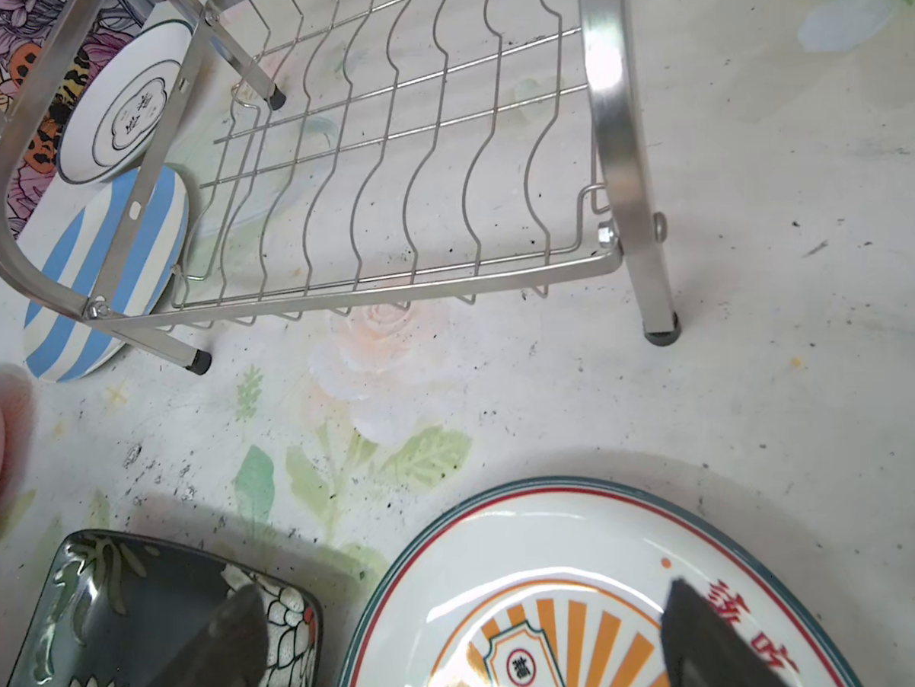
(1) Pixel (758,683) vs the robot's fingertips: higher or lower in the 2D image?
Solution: Lower
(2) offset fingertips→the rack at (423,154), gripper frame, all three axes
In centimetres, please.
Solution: Left: 3.0 centimeters, up: 2.3 centimeters, forward: 29.3 centimeters
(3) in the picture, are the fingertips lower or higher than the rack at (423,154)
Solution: Lower
